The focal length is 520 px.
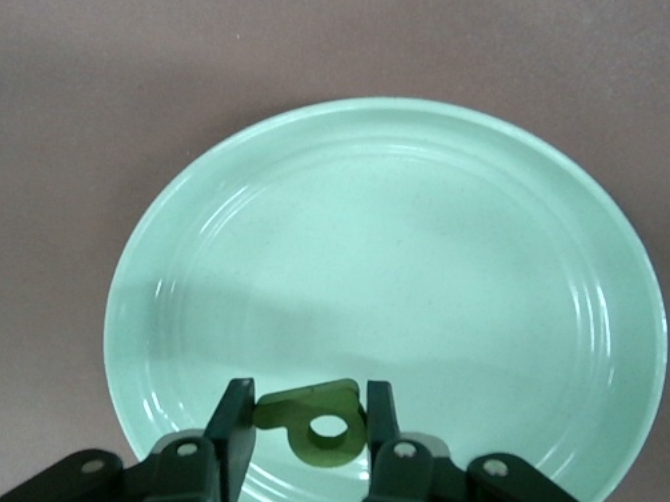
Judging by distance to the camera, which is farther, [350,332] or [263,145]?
[350,332]

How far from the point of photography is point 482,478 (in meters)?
0.108

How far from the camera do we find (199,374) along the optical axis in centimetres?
21.1

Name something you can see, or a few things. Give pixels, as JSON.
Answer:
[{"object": "green letter", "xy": [311, 421]}]

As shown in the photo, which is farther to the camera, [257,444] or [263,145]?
[257,444]

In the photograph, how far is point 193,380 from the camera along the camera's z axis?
0.211m

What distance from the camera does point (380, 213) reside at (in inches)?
7.34

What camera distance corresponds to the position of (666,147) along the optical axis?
17.6 cm

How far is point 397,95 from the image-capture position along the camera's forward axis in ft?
0.581

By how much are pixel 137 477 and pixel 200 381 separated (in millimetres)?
96

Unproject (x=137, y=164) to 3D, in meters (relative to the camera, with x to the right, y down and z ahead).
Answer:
(-0.074, -0.032, 0.192)

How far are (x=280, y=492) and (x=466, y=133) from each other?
17.2cm

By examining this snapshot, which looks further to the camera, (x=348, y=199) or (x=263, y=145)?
(x=348, y=199)

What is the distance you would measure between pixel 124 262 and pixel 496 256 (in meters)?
0.131

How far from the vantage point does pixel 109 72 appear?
0.182m

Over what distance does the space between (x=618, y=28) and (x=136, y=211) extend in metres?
0.182

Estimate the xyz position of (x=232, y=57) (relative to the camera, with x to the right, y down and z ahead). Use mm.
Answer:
(-36, -67, 177)

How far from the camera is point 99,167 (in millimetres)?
194
